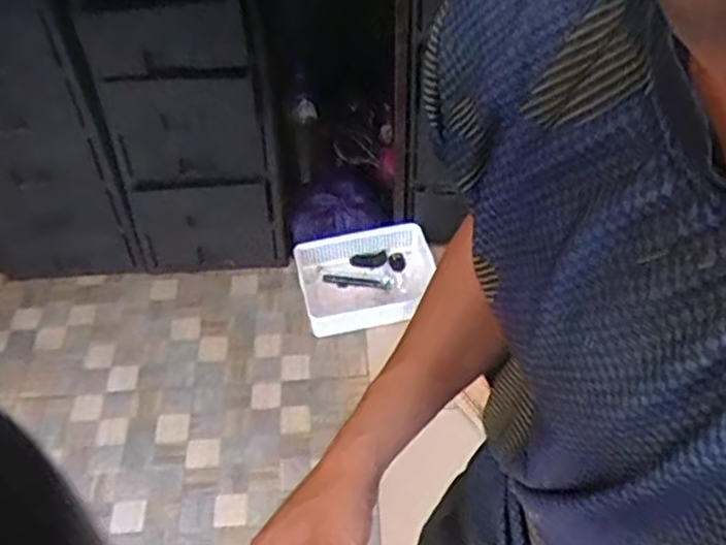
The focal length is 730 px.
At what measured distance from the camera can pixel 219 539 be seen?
4.803 feet

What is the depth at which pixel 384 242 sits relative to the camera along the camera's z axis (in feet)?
6.29

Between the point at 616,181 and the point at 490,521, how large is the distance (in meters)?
0.40

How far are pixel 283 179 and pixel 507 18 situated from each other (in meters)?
1.54

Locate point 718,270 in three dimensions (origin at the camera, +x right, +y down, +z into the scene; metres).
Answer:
(0.101, 0.000, 0.208)

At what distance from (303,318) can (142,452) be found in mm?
497

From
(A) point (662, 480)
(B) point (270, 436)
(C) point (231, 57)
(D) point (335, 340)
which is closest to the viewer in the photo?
(A) point (662, 480)

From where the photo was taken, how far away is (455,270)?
54.4cm

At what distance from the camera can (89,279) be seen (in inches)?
75.54

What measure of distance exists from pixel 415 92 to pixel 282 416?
77.9 centimetres

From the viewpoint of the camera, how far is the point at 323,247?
6.165 feet

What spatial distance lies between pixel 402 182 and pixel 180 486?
0.88 meters

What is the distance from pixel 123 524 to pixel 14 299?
771 millimetres

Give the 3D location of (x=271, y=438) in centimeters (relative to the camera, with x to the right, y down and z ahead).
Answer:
(-20.0, 36.2, 160.0)

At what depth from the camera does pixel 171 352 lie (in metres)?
1.77

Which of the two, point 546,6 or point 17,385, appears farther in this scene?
point 17,385

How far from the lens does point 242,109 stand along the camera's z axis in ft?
5.10

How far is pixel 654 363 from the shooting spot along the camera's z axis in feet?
0.79

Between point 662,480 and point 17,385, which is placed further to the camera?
point 17,385

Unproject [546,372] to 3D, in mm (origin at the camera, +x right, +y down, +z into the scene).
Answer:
(75, 41, 301)

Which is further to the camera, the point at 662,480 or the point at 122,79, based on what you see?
the point at 122,79

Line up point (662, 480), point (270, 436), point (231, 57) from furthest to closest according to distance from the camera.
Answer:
point (270, 436), point (231, 57), point (662, 480)

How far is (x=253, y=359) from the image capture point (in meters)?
1.75
